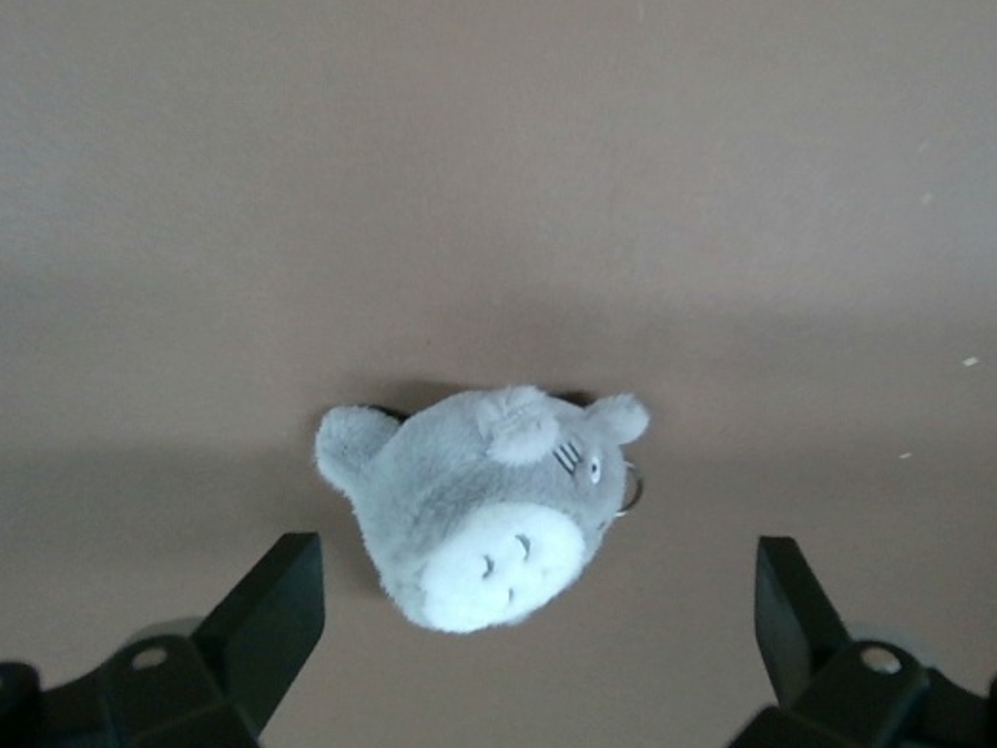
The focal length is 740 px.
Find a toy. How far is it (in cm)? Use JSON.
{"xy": [475, 502], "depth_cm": 21.9}
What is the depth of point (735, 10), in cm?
31.1
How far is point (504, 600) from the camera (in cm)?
23.1
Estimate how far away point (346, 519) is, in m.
0.281
